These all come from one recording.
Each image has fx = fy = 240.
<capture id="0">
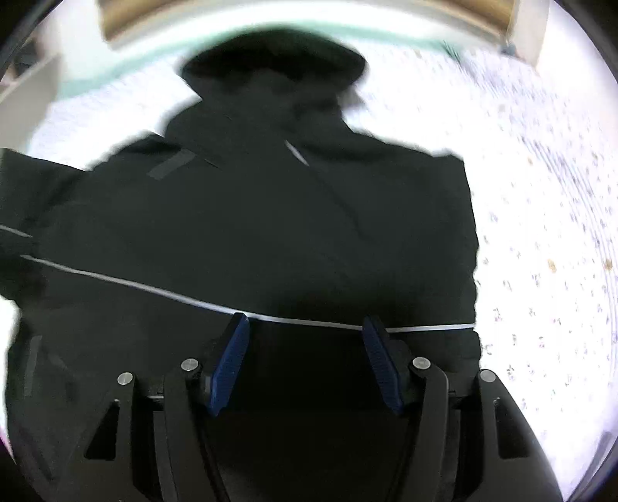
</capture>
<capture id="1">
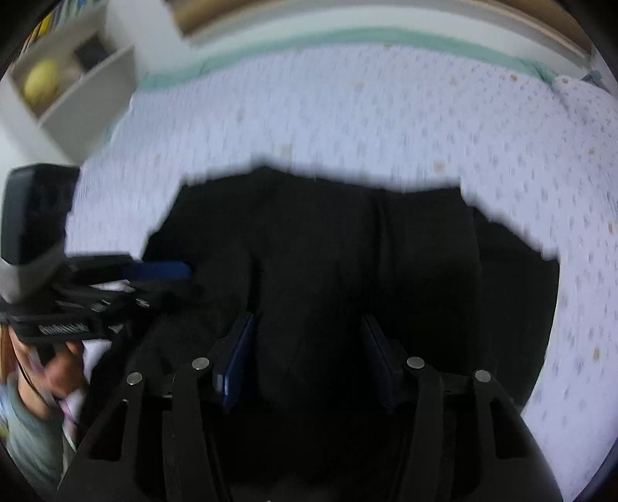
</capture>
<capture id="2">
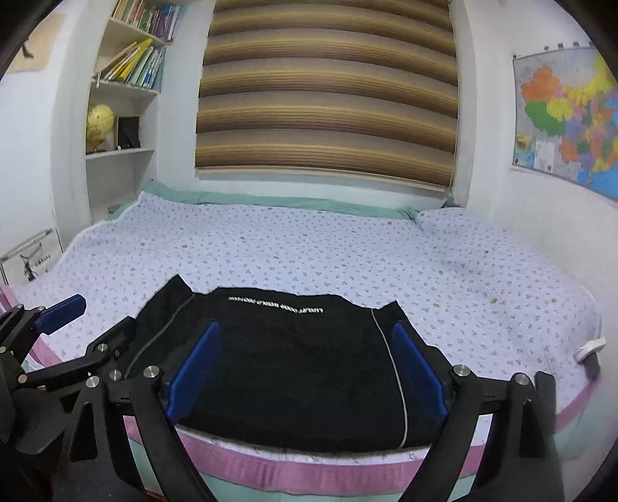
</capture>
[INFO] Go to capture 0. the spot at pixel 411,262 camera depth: 0.165m
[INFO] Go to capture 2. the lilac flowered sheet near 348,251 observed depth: 0.793m
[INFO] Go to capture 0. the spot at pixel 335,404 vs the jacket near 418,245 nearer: the spot at pixel 335,404
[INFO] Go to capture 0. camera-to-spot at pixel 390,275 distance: 0.162m
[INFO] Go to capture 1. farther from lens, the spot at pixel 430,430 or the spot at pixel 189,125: the spot at pixel 189,125
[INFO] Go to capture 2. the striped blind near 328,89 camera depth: 0.925m
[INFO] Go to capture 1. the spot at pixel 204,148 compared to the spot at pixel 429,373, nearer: the spot at pixel 429,373
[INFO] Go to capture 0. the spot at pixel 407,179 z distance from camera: 0.184m
